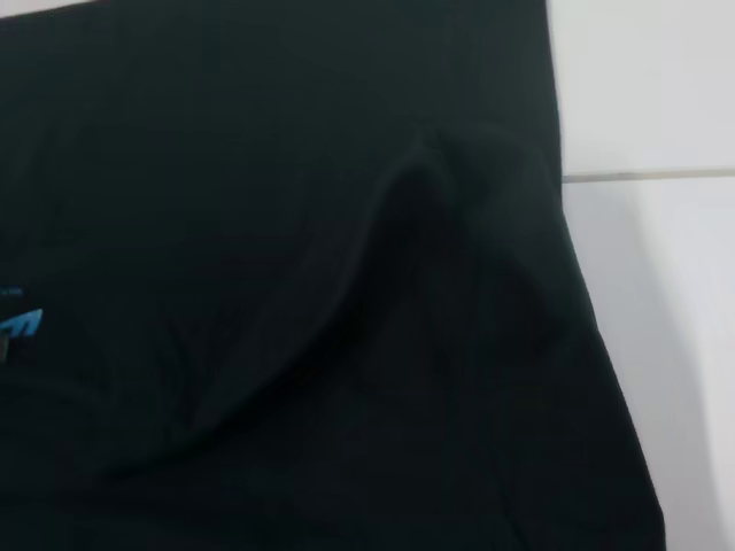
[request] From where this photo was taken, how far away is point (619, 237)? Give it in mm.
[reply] 279mm
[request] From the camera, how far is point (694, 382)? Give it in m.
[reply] 0.238m
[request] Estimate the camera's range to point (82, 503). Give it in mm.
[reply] 259mm
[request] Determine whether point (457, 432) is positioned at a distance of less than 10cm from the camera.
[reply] No
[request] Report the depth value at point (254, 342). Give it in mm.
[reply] 282mm
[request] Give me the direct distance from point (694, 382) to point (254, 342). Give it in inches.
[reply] 6.4in
